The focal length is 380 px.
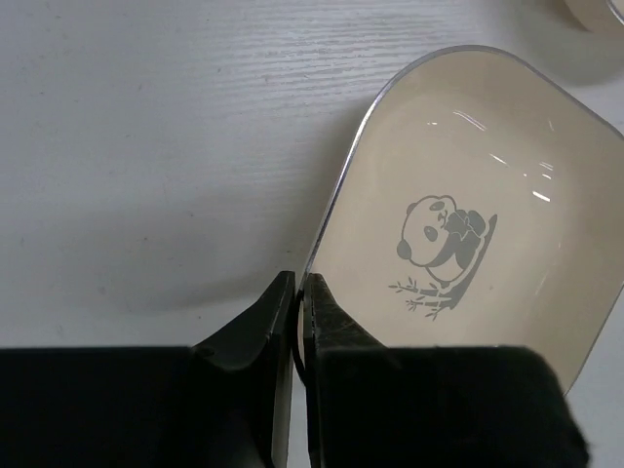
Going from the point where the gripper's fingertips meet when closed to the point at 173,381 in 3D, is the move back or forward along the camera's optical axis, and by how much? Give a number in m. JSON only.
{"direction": "back", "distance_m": 0.117}

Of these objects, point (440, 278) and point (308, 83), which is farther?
point (440, 278)

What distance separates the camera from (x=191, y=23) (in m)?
0.139

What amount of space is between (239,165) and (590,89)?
160 mm

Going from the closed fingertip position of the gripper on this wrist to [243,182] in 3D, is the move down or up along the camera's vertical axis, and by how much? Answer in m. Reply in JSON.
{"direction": "up", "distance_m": 0.039}

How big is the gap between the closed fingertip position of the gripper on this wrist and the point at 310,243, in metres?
0.022

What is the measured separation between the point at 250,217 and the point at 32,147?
8.4 cm

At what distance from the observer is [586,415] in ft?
0.701

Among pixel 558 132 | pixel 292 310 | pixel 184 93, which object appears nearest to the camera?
pixel 292 310

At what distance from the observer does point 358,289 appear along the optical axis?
167mm

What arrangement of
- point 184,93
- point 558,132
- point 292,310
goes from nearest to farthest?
point 292,310
point 184,93
point 558,132

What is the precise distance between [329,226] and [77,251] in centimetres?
10.2

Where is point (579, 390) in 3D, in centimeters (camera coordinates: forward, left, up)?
(20.8, -14.6, -8.3)

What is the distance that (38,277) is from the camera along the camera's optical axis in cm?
15.1

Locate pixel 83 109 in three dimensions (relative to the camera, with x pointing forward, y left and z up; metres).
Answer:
(0.140, 0.086, 0.048)

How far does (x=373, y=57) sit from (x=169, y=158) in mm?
91

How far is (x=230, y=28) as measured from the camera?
0.141 m

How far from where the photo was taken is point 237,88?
147 millimetres

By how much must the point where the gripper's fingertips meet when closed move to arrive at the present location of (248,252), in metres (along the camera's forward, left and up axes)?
(0.013, 0.022, 0.011)

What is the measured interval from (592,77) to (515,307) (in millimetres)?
109

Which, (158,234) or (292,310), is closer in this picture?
(292,310)

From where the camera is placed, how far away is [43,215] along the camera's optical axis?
147 mm

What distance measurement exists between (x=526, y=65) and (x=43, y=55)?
0.612 ft

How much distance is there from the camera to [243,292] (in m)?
0.166

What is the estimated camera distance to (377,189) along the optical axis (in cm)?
15.8

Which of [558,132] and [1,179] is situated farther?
[558,132]

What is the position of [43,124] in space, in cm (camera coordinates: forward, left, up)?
(13.9, 10.0, 4.3)
